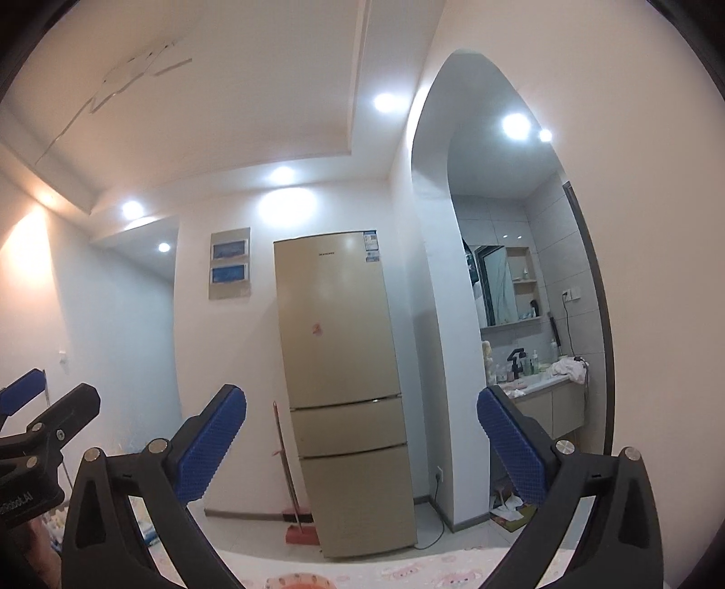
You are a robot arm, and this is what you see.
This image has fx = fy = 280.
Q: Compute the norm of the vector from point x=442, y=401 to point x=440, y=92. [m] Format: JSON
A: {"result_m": 1.6}
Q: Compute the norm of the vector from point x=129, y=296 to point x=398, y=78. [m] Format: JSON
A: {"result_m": 3.3}
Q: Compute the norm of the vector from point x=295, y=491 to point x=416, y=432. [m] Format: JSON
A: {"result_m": 0.9}
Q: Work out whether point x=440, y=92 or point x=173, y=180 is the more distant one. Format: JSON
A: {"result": "point x=173, y=180"}
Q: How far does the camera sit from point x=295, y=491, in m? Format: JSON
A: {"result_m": 1.3}
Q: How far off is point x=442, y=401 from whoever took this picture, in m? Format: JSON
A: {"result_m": 1.4}
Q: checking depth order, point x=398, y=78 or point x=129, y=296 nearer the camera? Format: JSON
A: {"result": "point x=398, y=78"}
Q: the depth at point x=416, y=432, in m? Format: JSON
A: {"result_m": 1.7}
